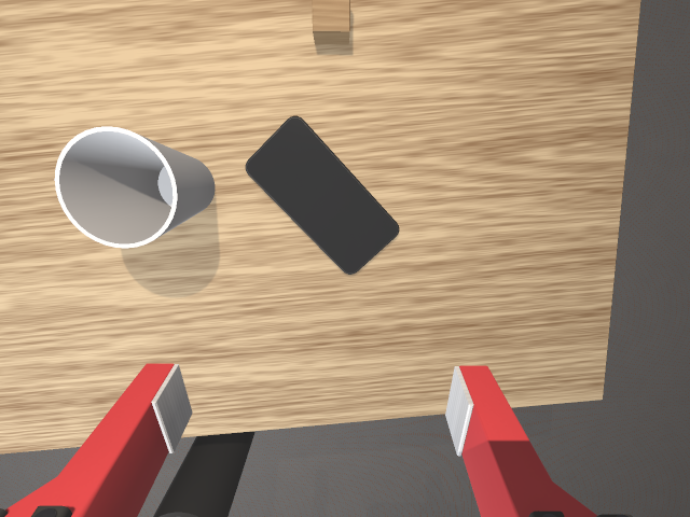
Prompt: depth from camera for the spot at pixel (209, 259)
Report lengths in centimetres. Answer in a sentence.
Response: The photo places the spot at pixel (209, 259) at a depth of 36.4 cm.

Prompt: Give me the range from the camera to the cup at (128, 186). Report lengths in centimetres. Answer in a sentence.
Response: Relative to the camera, the cup at (128, 186) sits at a depth of 30.2 cm.

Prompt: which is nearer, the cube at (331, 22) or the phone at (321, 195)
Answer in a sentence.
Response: Of the two, the cube at (331, 22) and the phone at (321, 195), the one nearest the camera is the cube.

